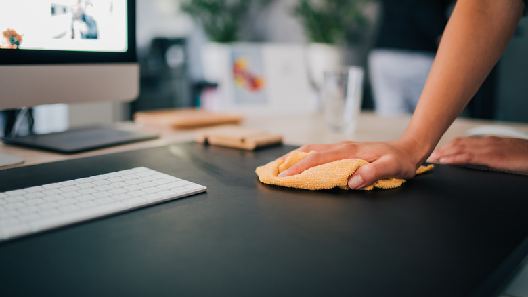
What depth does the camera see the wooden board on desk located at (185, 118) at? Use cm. 111.9 cm
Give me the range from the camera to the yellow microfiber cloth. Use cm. 63.5 cm
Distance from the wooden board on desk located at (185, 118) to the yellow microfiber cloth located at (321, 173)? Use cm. 54.2 cm
